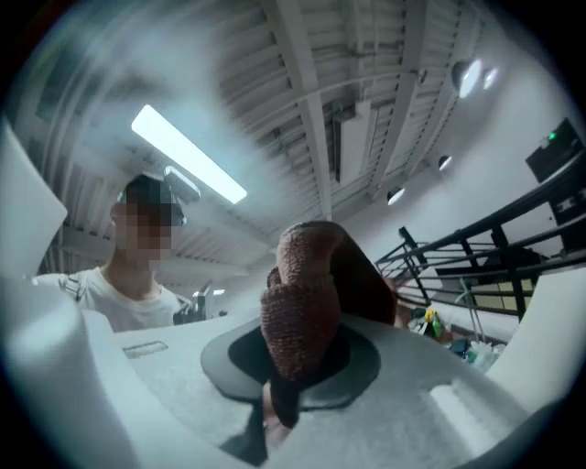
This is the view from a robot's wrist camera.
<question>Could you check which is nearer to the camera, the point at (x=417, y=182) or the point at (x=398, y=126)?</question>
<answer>the point at (x=398, y=126)</answer>
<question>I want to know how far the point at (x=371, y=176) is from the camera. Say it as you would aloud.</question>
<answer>three hundred sixty-three centimetres</answer>
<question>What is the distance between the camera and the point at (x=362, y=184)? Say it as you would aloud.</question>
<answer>three hundred eighty-five centimetres</answer>
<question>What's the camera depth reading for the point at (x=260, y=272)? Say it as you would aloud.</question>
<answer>four hundred ninety-seven centimetres</answer>
